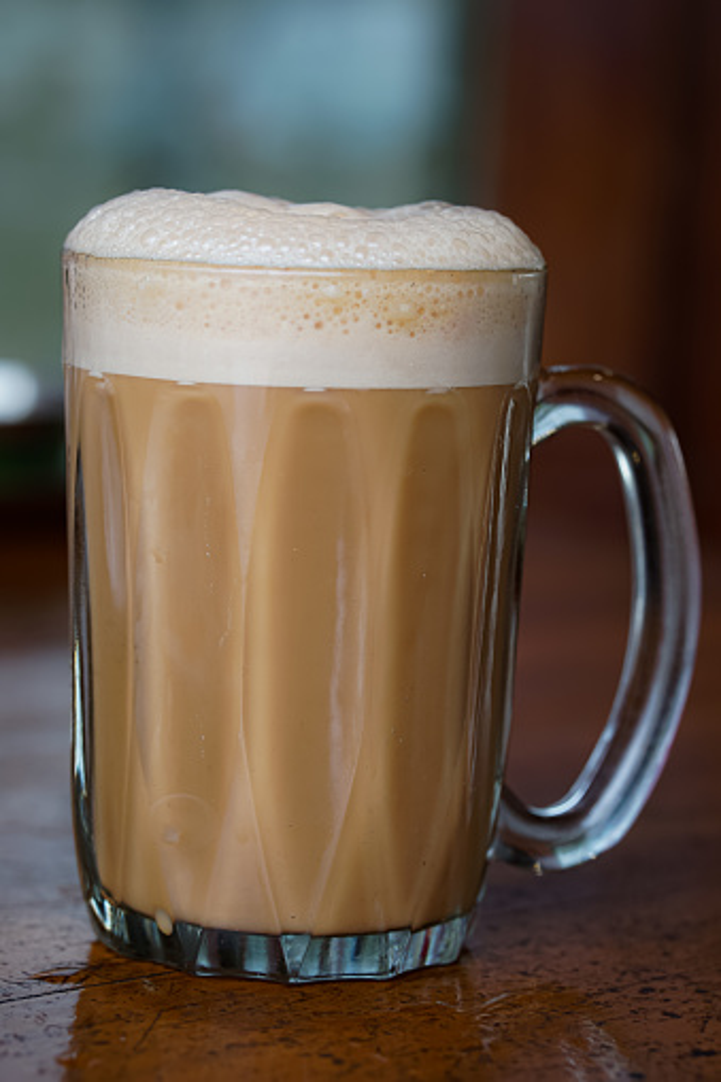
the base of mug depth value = 37.9 cm
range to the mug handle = 41.1 cm
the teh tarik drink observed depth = 36.6 cm
